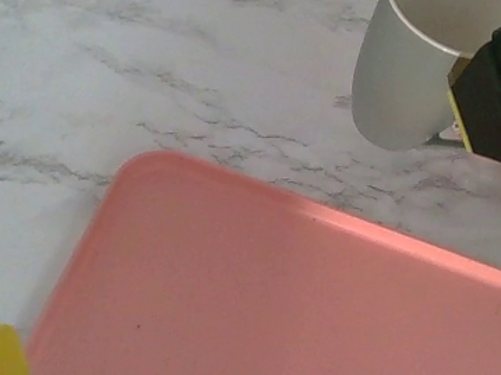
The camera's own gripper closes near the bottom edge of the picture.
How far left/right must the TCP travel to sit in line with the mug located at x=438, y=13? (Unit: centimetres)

8.2 cm to the right

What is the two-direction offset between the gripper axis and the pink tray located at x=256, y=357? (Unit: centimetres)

2.7 cm to the left, 17.4 cm down

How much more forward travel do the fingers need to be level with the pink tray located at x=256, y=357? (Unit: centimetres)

16.3 cm

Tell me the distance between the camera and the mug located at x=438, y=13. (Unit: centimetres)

33.3 cm

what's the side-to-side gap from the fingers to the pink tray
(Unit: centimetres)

2.7 cm to the left

